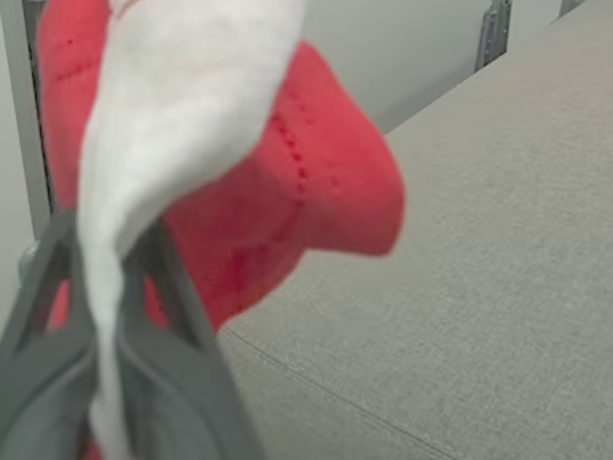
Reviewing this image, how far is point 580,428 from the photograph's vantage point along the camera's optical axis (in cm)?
47.1

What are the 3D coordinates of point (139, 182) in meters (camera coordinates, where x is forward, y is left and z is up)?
(0.080, 0.017, 0.005)

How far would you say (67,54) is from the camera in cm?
10.1

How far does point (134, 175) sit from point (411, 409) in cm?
43.3

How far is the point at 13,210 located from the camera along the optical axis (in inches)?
28.78

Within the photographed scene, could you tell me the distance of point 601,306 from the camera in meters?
0.540

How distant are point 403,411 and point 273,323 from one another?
0.104 metres

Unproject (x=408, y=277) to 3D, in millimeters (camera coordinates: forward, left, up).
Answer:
(567, -68, -32)

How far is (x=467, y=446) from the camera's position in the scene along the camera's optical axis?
1.551 feet

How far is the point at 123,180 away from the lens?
81mm

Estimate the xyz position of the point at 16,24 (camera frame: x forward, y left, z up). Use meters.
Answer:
(0.656, 0.256, 0.185)

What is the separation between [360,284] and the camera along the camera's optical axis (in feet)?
1.853

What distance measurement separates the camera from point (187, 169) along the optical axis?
81 millimetres

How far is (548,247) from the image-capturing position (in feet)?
1.940

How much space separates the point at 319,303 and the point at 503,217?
16.4cm
